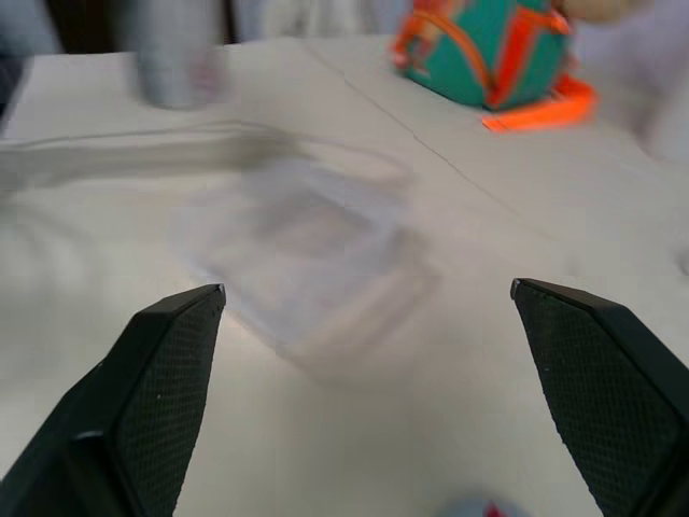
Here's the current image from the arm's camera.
Question: I need the depth offset of point (666, 276) relative to point (363, 357), please. Use centimeters.
Answer: Estimated 5.7 cm.

Question: I need the depth offset of point (382, 158) relative to point (416, 266), please. Use centimeters.
Answer: Estimated 11.5 cm.

Question: distance camera point (191, 415)
Use centimeters.
Answer: Maybe 7.8 cm.

Question: I want to know how far point (643, 378) is from the camera. Use centimeters.
Answer: 6.1 cm from the camera.

